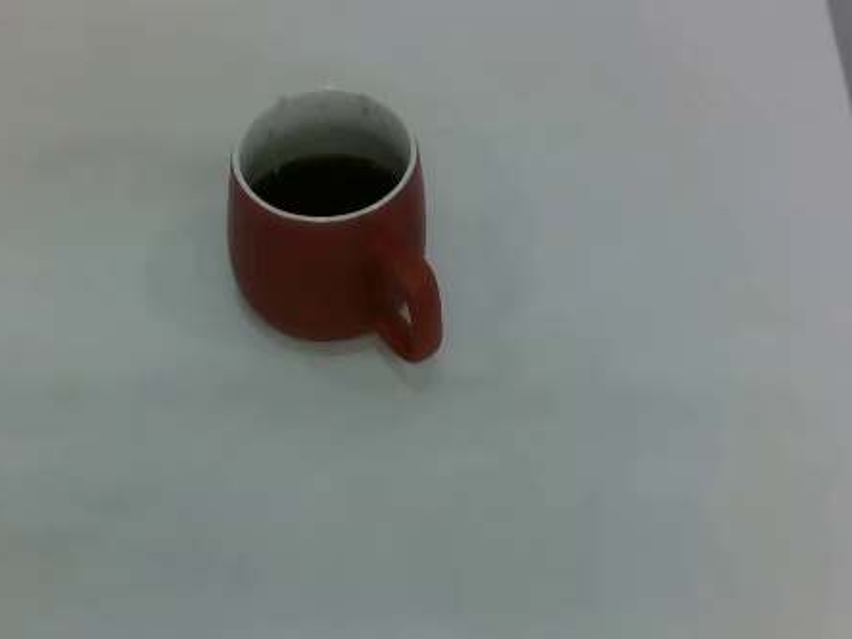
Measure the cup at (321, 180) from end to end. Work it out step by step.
True span ≈ 11.3 cm
Edges: (309, 93), (343, 339)
Apparent span = sqrt((343 - 309)^2 + (339 - 93)^2) = 248 px
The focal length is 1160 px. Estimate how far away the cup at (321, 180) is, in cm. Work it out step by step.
Distance from the camera = focal length * true span / apparent span = 1160 * 11.3 / 248 = 52.9 cm
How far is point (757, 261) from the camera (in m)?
0.585
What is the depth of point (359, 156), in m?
0.547
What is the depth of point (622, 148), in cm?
62.2
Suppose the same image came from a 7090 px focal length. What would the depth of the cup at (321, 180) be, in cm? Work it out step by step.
Distance from the camera = focal length * true span / apparent span = 7090 * 11.3 / 248 = 323.1 cm
